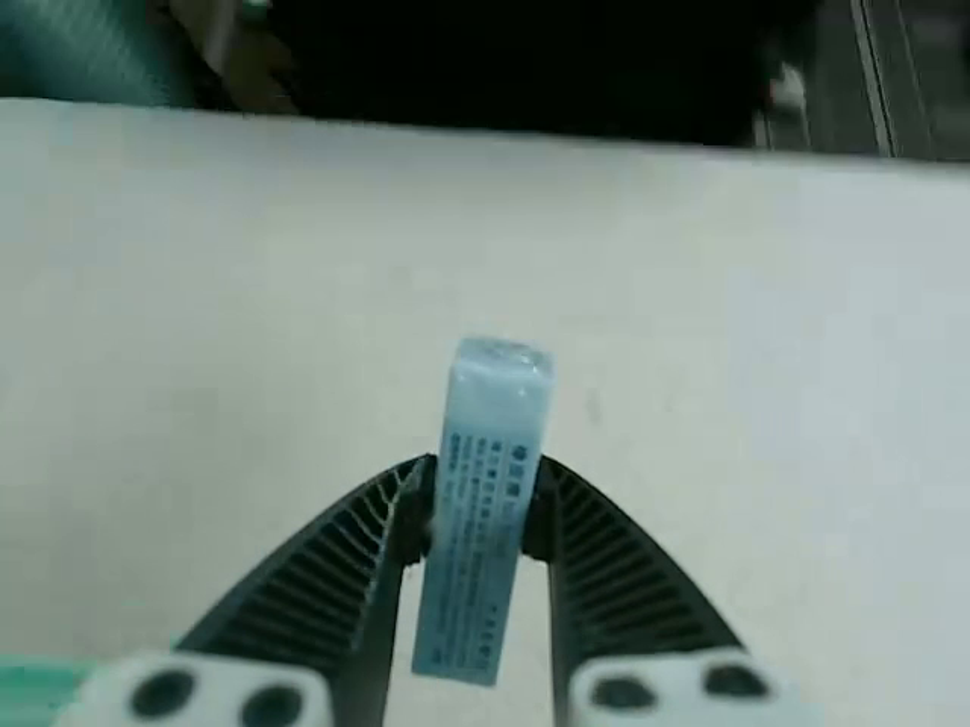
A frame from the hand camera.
Input: Is the width of the blue stationery block at 485,500 above 2.8 centimetres?
Output: No.
Input: What length does the blue stationery block at 485,500 have?
Output: 7 centimetres.
Input: depth from camera for the blue stationery block at 485,500
Output: 12 centimetres.
